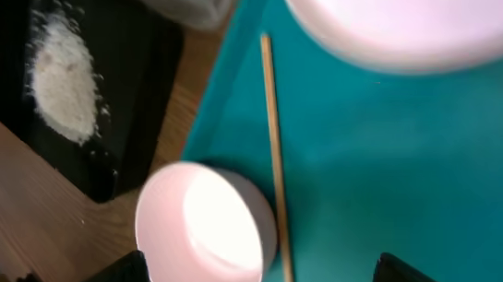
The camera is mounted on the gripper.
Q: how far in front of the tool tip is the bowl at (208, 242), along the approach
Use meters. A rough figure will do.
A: 0.14 m along the approach axis.
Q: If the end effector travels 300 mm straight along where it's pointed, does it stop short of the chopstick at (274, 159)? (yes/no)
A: no
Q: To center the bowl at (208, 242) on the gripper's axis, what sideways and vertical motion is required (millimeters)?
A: It's 48 mm left and 113 mm down in the gripper's frame.
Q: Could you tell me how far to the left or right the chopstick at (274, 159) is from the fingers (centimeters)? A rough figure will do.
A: Roughly 1 cm right.
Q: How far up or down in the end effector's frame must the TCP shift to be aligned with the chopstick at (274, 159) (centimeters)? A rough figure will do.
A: The gripper should go 3 cm down.
